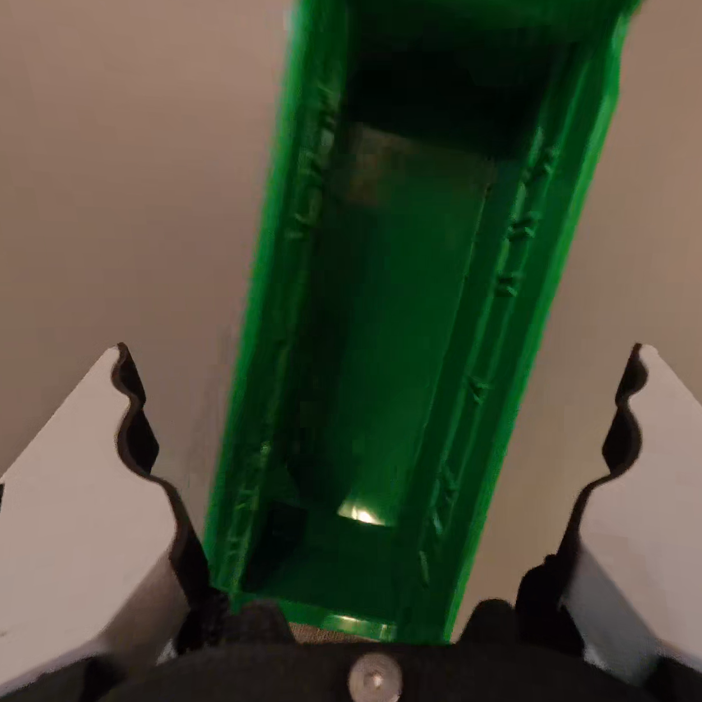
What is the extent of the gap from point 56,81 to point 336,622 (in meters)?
0.341

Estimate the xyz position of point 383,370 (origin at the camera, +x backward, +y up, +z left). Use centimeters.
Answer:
(-27.5, -1.3, -2.2)

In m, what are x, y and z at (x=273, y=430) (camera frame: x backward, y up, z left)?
(-0.212, -0.038, 0.035)

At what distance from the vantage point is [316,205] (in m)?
0.214

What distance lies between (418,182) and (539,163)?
0.090 meters

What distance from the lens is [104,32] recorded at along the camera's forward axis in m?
0.275

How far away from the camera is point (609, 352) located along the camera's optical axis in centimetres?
28.1

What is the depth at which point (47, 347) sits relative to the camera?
1.006ft

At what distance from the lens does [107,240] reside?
0.294 m

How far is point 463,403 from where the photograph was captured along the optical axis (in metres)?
0.205

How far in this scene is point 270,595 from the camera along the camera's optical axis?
0.744 feet

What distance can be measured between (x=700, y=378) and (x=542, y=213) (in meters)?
0.204

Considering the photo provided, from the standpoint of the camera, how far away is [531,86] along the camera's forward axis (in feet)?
0.695

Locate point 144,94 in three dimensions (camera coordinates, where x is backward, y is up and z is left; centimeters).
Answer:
(-27.9, 14.8, 11.8)

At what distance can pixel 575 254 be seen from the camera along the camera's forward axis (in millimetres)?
274
